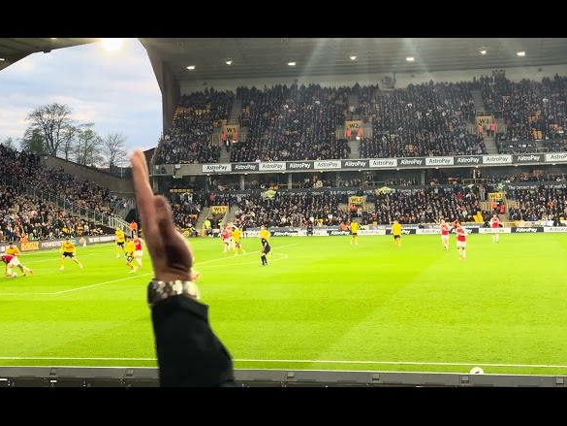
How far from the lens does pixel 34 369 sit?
1029 cm

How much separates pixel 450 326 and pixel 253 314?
4432mm

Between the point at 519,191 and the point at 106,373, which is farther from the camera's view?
the point at 519,191

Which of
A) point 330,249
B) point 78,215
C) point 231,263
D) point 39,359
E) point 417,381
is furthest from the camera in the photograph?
point 78,215

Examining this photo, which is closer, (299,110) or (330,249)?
(330,249)

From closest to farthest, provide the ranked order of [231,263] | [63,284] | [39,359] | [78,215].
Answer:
[39,359] → [63,284] → [231,263] → [78,215]

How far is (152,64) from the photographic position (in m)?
45.4

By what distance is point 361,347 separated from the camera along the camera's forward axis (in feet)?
41.7

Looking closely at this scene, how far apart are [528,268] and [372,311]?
9805 millimetres

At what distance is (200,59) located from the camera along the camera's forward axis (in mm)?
48884

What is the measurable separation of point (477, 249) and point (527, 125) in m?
24.8

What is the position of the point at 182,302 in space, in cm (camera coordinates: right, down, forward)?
(-46, 41, 324)

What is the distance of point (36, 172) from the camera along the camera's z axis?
4478 centimetres

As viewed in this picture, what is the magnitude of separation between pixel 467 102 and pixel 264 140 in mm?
15949

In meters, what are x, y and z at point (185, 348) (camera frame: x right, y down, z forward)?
(-0.44, 0.61, 3.22)

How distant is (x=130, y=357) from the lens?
40.7 ft

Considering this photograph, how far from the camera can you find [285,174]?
5226 cm

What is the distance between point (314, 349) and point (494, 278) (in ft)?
34.9

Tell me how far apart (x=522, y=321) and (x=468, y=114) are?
41.9 metres

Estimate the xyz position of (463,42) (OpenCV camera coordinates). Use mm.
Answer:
(11488, -10873, 45537)

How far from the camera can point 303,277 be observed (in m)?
23.2

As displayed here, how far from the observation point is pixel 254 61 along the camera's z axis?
51312mm
